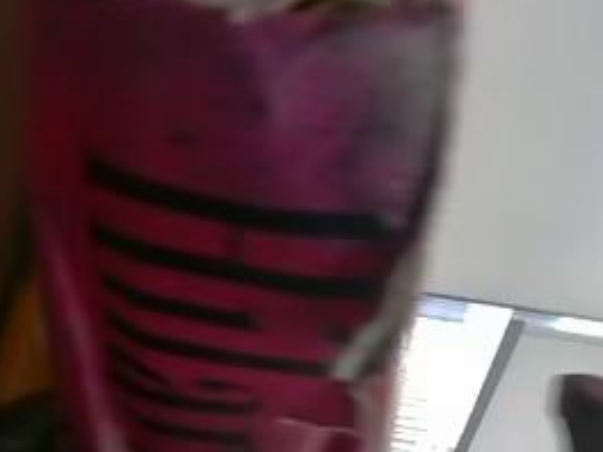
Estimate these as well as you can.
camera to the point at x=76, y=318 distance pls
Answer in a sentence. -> The range from the camera to the point at x=76, y=318 is 0.068 m.
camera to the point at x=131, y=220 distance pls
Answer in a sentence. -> The range from the camera to the point at x=131, y=220 is 0.063 m.
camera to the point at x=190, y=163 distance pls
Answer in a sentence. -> The range from the camera to the point at x=190, y=163 is 0.061 m.
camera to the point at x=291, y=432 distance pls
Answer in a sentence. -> The range from the camera to the point at x=291, y=432 is 0.073 m.
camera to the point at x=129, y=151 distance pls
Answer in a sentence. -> The range from the camera to the point at x=129, y=151 is 0.062 m.
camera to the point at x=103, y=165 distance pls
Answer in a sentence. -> The range from the camera to the point at x=103, y=165 is 0.063 m.
